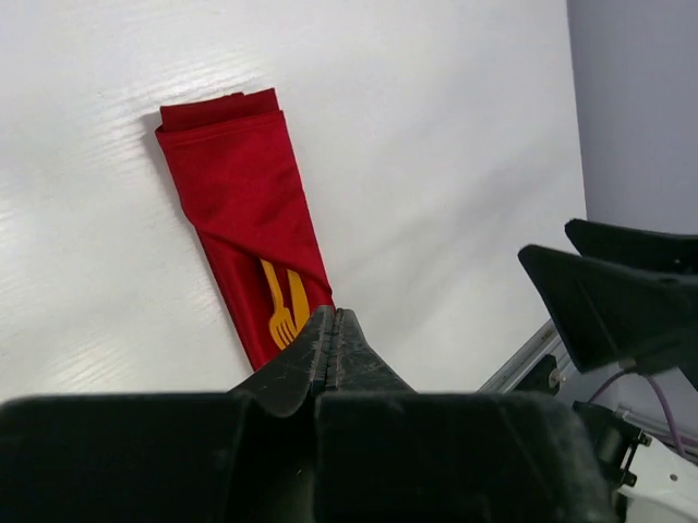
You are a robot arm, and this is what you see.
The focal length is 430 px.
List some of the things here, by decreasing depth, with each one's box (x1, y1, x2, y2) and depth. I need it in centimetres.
yellow knife: [287, 269, 310, 332], 33.7 cm
yellow fork: [261, 259, 298, 350], 33.4 cm
red cloth napkin: [156, 89, 333, 370], 28.4 cm

